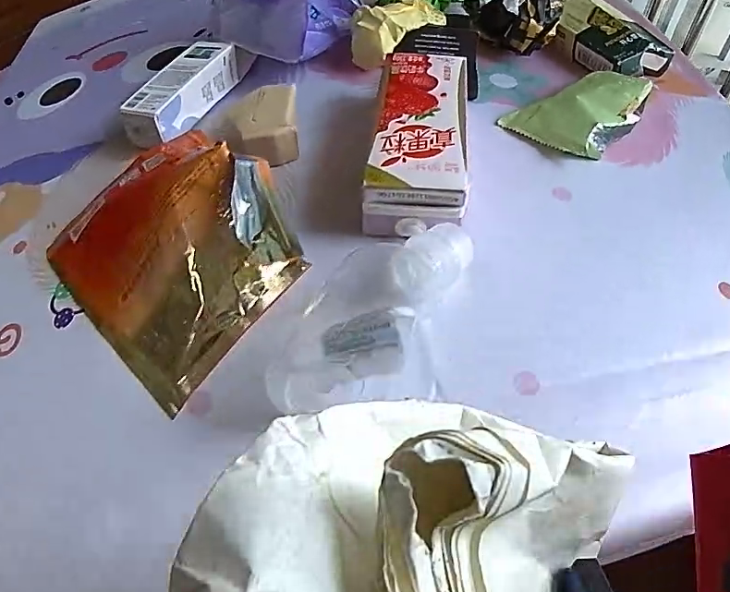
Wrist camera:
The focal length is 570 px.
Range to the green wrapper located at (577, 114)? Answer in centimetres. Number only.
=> 34.4
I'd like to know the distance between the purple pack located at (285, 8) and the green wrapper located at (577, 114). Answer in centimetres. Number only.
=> 20.7
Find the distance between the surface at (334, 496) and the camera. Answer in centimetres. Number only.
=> 9.4
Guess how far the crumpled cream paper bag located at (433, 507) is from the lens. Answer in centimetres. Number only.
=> 9.4
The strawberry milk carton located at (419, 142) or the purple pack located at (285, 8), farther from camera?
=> purple pack
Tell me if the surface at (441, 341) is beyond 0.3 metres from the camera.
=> no
